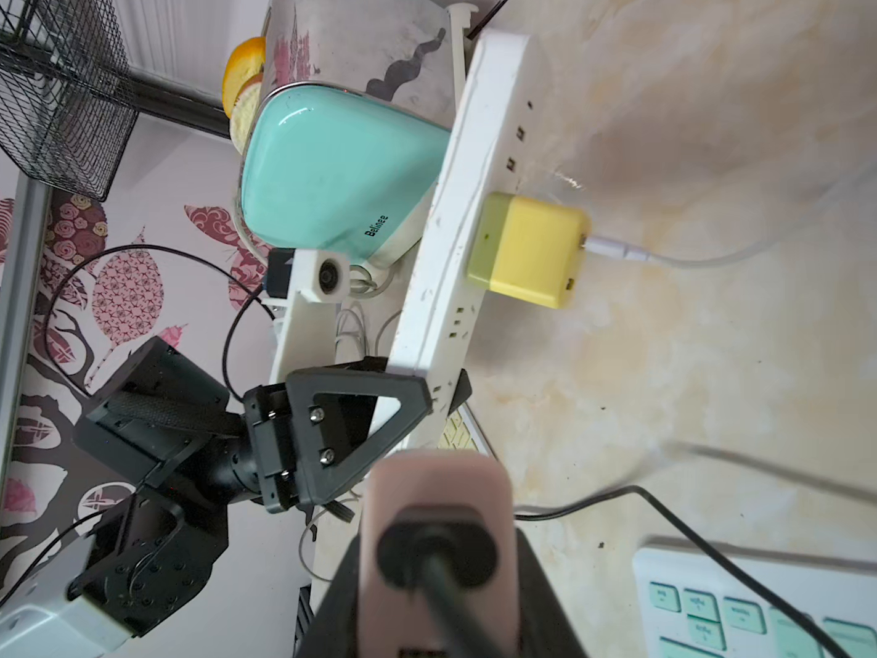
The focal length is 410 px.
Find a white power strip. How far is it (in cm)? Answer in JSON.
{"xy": [467, 188], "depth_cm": 18.1}
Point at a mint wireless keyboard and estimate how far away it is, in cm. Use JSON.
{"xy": [846, 644], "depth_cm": 14.4}
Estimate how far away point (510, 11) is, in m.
0.383
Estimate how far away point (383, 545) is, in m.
0.068
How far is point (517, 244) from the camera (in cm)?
17.5
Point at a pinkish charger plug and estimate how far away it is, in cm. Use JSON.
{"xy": [439, 496], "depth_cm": 7.1}
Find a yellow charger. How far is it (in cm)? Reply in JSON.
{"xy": [532, 250], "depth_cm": 17.2}
